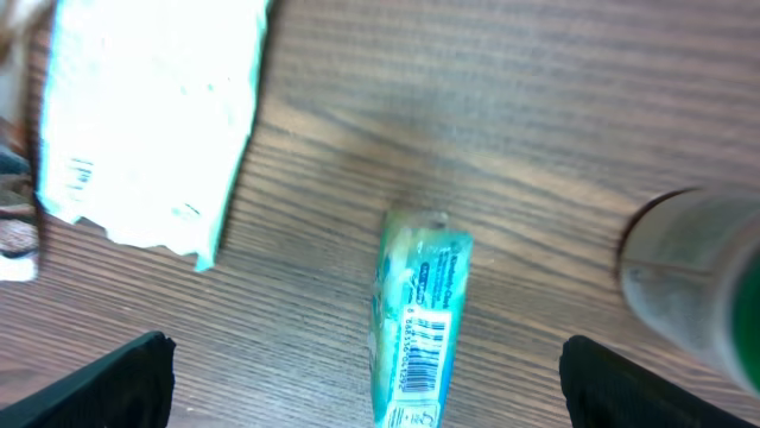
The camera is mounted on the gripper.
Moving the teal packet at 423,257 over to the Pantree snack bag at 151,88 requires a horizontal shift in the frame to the left.
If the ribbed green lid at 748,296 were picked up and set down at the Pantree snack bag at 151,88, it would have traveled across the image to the left.
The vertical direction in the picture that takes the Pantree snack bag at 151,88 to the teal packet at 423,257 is down.
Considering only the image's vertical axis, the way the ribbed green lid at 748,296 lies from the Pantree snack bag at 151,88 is down.
